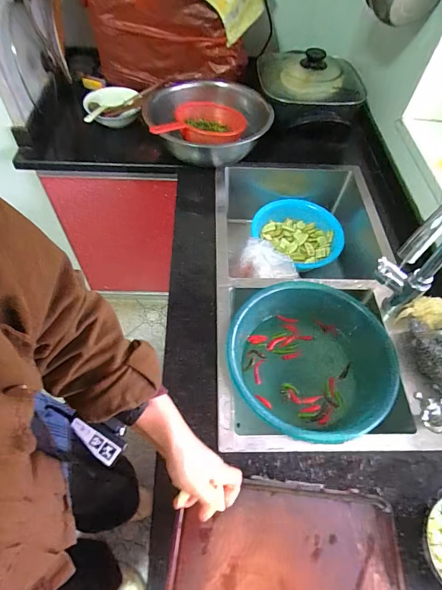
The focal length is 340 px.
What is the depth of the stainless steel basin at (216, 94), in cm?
95.9
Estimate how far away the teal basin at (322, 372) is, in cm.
67.9
